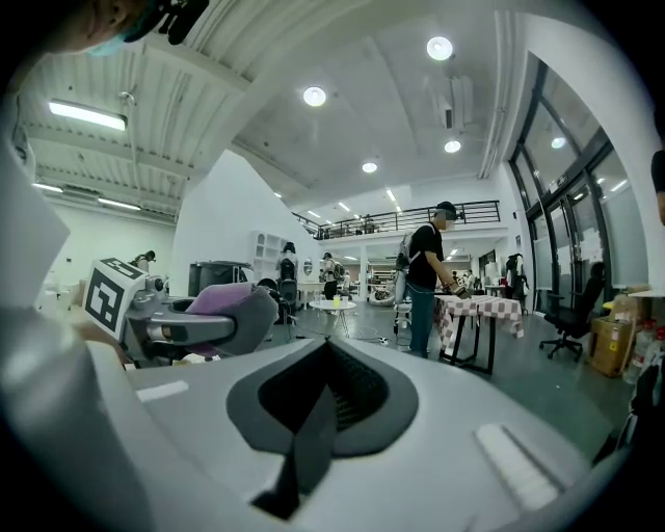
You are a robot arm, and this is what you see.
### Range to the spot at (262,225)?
3.55 m

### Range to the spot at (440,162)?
4.65 m

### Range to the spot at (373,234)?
6.06 m

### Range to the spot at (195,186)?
1.77 m

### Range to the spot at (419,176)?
5.24 m

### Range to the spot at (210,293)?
0.18 m

